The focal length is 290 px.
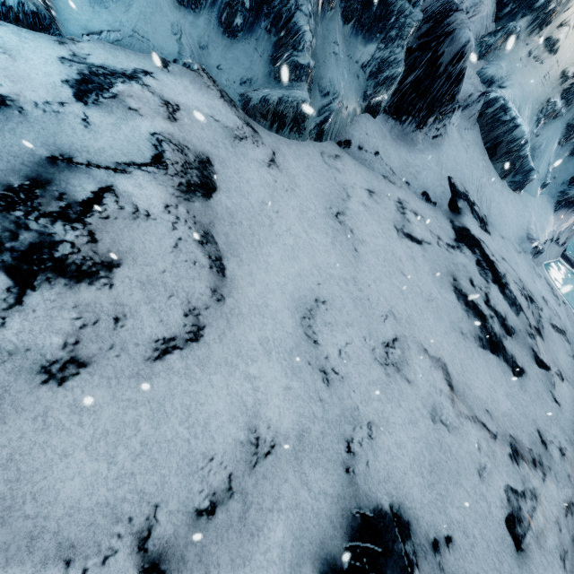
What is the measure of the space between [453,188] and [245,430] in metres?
10.7

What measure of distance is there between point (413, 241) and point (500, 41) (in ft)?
37.7

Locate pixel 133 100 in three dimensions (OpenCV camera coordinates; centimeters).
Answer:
(-221, -269, 412)

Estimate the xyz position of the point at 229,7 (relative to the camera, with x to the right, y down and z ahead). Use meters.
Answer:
(-1.12, -5.43, 5.58)

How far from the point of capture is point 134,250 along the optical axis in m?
3.12

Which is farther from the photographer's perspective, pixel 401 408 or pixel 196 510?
pixel 401 408

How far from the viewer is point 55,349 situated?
240 cm

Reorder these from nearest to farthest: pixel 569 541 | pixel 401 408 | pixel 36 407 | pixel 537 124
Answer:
pixel 36 407 → pixel 401 408 → pixel 569 541 → pixel 537 124

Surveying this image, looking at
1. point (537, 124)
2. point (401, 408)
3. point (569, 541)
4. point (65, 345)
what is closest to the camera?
point (65, 345)

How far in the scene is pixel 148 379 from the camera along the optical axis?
2.74m

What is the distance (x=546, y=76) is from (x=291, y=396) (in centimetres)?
1824

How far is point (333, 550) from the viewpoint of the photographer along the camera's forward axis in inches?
117

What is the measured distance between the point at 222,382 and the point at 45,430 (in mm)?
1495

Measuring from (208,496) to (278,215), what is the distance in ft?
13.3

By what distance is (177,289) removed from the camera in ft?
10.7

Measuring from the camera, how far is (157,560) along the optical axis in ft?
7.41

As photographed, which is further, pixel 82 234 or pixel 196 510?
pixel 82 234

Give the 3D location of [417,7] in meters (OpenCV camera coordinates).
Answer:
(3.38, -7.23, 7.43)

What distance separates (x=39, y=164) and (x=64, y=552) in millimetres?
3532

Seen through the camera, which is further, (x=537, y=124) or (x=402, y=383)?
(x=537, y=124)

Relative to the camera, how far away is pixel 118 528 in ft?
7.18

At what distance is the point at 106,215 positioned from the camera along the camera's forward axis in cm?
311

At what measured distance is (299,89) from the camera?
614 cm
